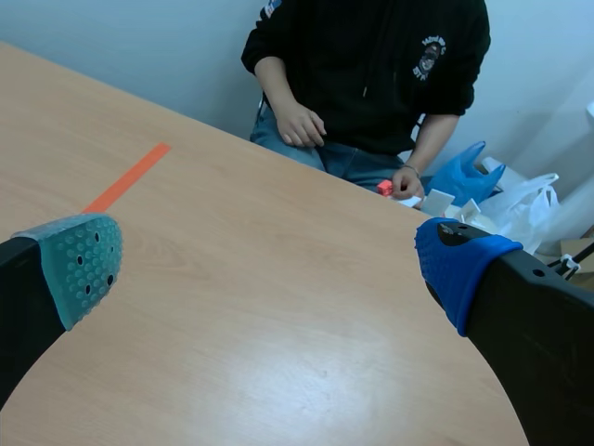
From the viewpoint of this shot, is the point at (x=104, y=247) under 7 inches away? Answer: Yes
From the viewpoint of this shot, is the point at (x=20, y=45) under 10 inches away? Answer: No
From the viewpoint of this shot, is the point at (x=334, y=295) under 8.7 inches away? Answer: No
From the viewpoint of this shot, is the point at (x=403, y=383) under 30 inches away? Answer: Yes
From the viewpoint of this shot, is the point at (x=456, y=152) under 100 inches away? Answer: Yes
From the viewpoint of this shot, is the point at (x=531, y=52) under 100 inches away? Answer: Yes
